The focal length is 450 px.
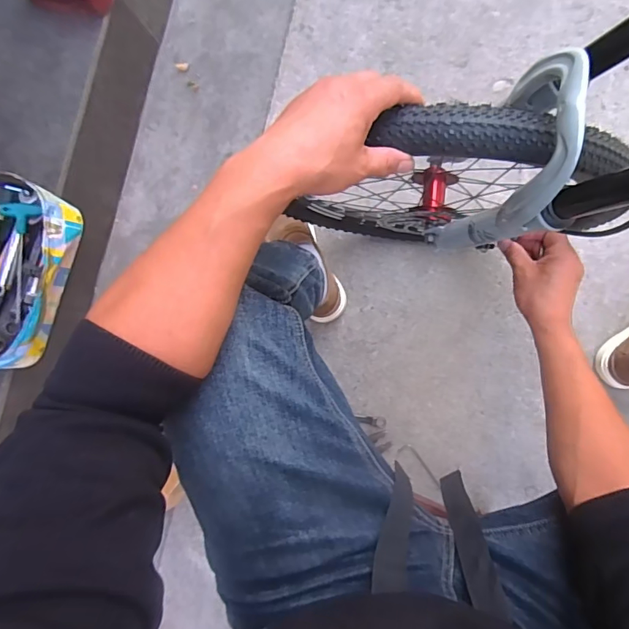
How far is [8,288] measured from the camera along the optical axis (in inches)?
32.36

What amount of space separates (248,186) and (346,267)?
1.870 feet

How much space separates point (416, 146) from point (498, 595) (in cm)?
40.6

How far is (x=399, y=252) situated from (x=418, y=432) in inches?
13.72

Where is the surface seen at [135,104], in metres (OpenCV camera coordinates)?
(-0.357, -0.427, 0.960)

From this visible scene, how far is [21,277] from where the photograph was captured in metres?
0.823

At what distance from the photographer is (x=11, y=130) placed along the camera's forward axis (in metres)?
0.873

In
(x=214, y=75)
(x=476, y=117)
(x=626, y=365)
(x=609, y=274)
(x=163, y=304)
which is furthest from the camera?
(x=214, y=75)

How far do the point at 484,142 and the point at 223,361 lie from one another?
0.963 ft

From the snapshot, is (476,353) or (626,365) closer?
(626,365)

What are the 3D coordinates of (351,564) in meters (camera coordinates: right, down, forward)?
(0.038, 0.243, 0.444)

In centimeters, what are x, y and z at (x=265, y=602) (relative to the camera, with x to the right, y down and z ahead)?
(-4.3, 27.3, 44.3)

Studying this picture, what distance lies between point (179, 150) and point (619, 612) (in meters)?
0.999

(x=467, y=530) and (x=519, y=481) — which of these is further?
(x=519, y=481)

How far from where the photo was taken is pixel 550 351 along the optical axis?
0.488 m

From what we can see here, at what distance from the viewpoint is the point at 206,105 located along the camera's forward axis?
0.963 meters

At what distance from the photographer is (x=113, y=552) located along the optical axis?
267 millimetres

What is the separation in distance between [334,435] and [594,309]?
63.1 centimetres

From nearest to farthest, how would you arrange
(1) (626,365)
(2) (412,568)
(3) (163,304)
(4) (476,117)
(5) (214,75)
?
(3) (163,304) < (4) (476,117) < (2) (412,568) < (1) (626,365) < (5) (214,75)

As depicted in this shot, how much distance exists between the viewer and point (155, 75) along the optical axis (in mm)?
974

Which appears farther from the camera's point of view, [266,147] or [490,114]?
[490,114]

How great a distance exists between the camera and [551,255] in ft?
1.702

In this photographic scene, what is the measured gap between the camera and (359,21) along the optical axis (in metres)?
0.900
